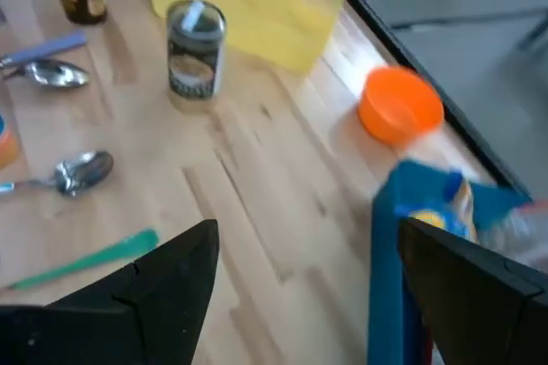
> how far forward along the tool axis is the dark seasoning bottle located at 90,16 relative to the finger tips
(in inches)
Looks like 14 in.
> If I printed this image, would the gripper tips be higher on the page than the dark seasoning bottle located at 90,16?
No.
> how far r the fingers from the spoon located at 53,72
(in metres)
Something like 0.38 m.
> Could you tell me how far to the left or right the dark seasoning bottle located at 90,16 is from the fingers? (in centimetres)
About 25 cm left.
